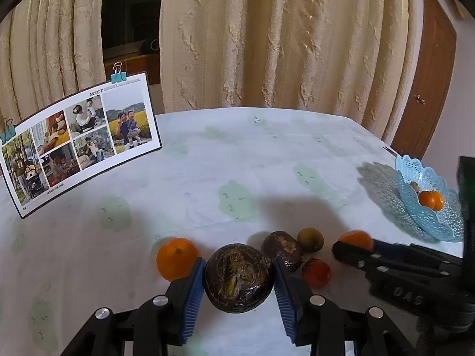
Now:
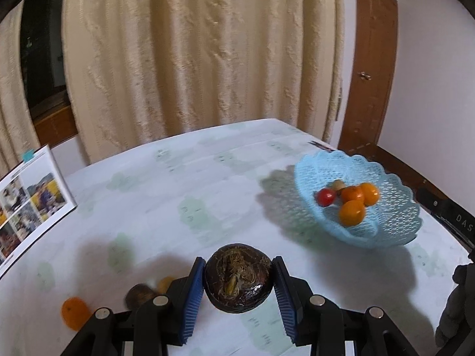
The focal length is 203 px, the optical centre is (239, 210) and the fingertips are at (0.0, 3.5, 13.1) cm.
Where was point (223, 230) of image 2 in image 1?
[340, 199]
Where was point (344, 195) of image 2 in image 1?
[422, 197]
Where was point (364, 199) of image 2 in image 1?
[435, 203]
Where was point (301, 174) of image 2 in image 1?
[398, 170]
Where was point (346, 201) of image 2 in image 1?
[423, 201]
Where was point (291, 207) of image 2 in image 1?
[385, 195]
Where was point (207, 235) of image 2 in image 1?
[329, 201]
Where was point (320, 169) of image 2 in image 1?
[404, 170]
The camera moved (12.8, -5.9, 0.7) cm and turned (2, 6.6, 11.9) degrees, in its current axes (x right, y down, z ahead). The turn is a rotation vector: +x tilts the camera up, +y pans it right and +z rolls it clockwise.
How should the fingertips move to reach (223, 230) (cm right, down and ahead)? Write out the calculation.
In image 1: (340, 199)
Lens distortion: too large to triangulate
Depth by eye: about 26.9 cm
Right of the camera = (x - centre x) * depth / focal length = (223 - 239) * 26.9 / 203 = -2.1 cm
Down from the camera = (y - centre y) * depth / focal length = (230 - 210) * 26.9 / 203 = 2.7 cm
From the fingertips = (right, down, depth) - fingertips = (-2.1, 2.7, 26.9) - (0.0, 3.5, 13.1) = (-2.1, -0.8, 13.8) cm
If I closed now, would that point be between the fingertips? no
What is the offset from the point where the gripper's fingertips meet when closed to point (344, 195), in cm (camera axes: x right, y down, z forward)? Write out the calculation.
In image 1: (422, 197)
Lens distortion: too large to triangulate
Depth by eye: about 28.4 cm
Right of the camera: about 16.5 cm
Down from the camera: about -2.3 cm
From the fingertips = (right, down, depth) - fingertips = (16.5, -2.3, 28.4) - (0.0, 3.5, 13.1) = (16.5, -5.8, 15.3) cm
If I closed now, would that point be between the fingertips? no
